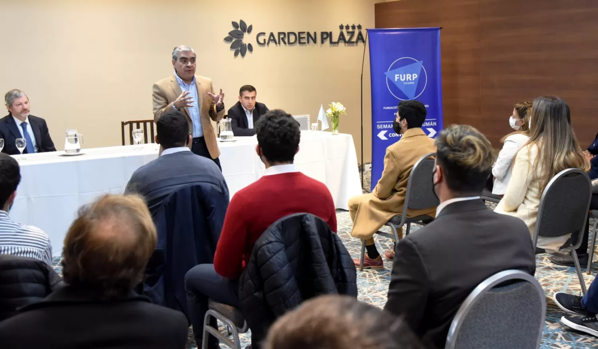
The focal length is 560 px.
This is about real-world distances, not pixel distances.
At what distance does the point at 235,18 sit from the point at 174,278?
17.5 ft

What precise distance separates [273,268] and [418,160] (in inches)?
75.4

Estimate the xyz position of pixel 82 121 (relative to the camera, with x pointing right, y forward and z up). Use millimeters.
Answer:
(-2542, 6629, 628)

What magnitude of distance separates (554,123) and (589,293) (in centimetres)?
102

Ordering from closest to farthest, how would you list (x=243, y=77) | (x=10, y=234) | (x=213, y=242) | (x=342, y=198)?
(x=10, y=234) < (x=213, y=242) < (x=342, y=198) < (x=243, y=77)

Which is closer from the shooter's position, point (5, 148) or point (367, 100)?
point (5, 148)

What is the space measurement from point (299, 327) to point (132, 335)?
71cm

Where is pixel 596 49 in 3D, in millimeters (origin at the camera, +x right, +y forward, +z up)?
(3104, 5883, 1302)

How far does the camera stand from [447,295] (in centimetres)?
151

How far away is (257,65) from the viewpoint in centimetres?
770

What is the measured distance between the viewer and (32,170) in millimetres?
4043

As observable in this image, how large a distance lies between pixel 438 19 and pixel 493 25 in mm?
918

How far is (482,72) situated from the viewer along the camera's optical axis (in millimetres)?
7082

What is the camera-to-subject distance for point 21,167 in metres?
3.99

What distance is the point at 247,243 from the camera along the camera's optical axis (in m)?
2.18

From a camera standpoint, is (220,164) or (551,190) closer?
(551,190)

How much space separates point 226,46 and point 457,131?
604 cm

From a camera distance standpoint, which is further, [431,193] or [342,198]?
[342,198]

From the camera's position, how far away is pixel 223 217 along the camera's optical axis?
9.12 ft

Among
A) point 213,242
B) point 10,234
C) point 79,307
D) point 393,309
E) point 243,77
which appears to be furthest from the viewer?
point 243,77

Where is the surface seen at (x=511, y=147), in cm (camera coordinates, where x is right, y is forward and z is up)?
(149, 396, 19)

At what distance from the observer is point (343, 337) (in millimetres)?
619

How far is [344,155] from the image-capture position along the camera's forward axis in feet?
18.6
